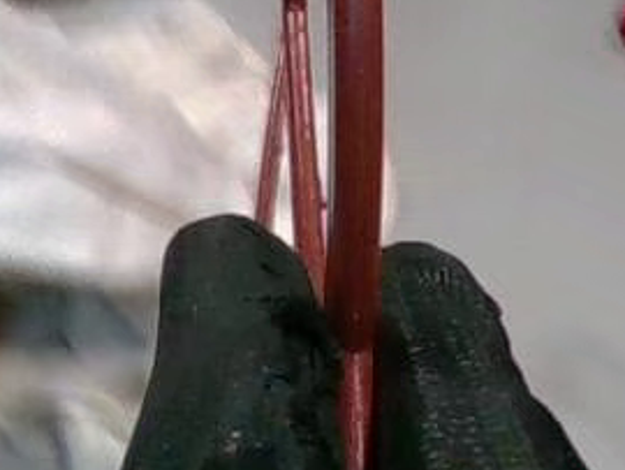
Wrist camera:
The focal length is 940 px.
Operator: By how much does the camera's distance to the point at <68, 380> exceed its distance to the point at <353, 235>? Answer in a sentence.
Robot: With the point at <353, 235> set to zero depth, the point at <68, 380> sits at 0.170 m.
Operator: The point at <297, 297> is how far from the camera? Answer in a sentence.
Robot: From where the picture was taken, the point at <297, 297> is about 0.074 m away.
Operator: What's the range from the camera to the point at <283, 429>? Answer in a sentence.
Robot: From where the picture was taken, the point at <283, 429> is about 0.061 m away.
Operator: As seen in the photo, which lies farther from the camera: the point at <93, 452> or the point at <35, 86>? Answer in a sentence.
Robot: Of the point at <93, 452> and the point at <35, 86>, the one with the larger depth is the point at <35, 86>.
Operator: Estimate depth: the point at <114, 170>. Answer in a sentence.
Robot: Along the camera's viewing axis, the point at <114, 170> is 0.264 m out.
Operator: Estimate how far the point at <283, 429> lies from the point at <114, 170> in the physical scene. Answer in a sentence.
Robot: In the real scene, the point at <114, 170> and the point at <283, 429> are separated by 0.212 m, point to point.
